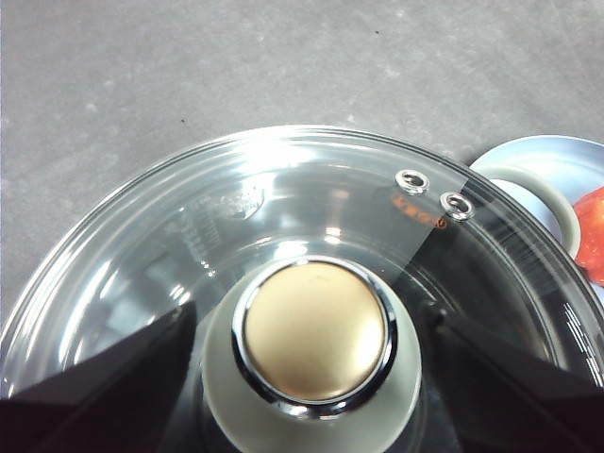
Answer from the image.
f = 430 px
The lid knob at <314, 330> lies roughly 0.012 m from the fingertips.
